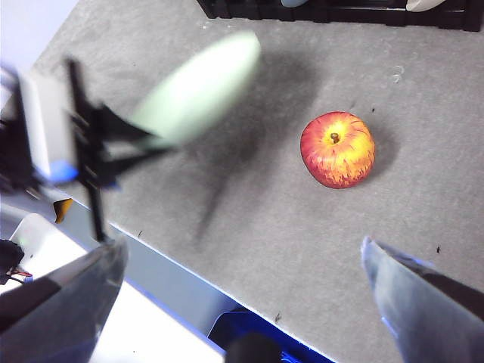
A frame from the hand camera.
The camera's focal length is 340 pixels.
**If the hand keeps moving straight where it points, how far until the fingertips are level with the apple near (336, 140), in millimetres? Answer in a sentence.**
Depth-wise, along the approach, the apple near (336, 140) lies in front of the fingers by 200 mm.

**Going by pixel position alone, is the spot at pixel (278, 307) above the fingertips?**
No.

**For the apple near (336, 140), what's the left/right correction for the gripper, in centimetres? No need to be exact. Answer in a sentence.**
Seen from the wrist camera, the apple near (336, 140) is offset from the fingertips by 8 cm right.

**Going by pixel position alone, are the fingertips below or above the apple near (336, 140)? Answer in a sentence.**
In the shot, the fingertips are below the apple near (336, 140).

